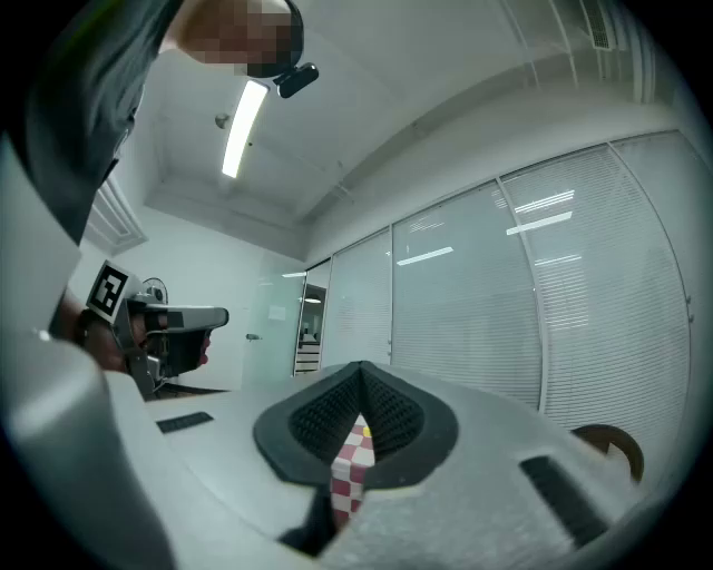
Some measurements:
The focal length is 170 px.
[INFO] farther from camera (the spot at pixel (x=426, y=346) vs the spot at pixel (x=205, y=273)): spot at pixel (x=205, y=273)
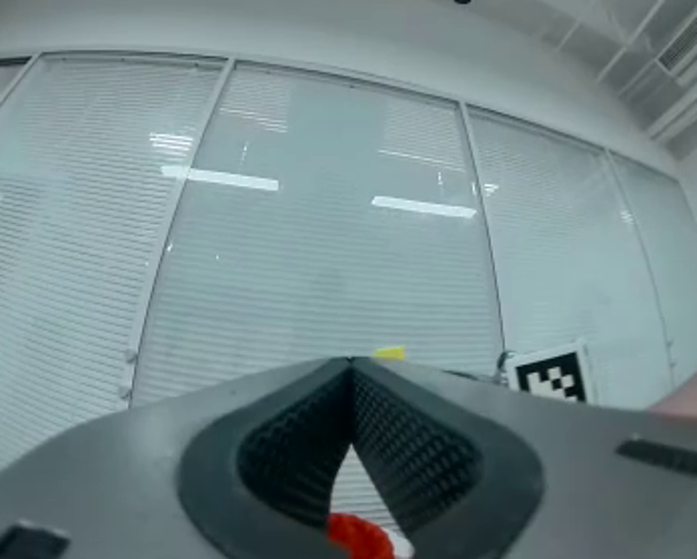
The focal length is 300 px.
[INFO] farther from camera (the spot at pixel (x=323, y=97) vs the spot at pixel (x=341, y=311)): spot at pixel (x=323, y=97)
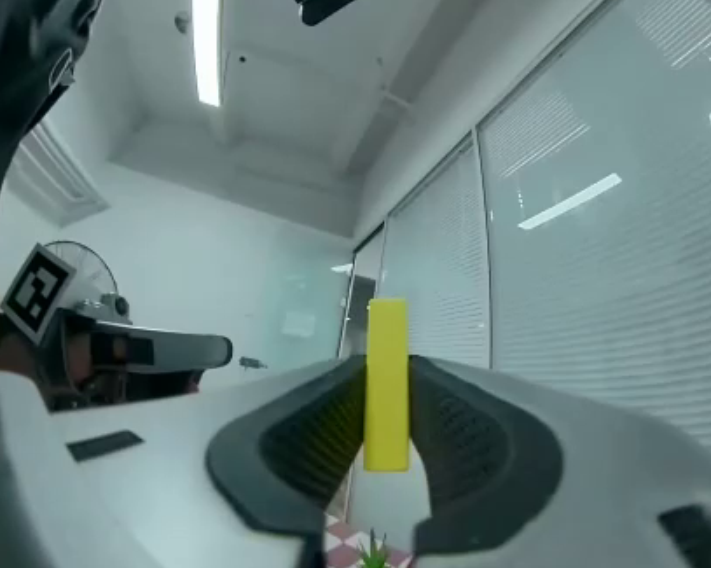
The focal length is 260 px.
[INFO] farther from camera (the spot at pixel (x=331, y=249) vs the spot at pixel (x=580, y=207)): spot at pixel (x=331, y=249)
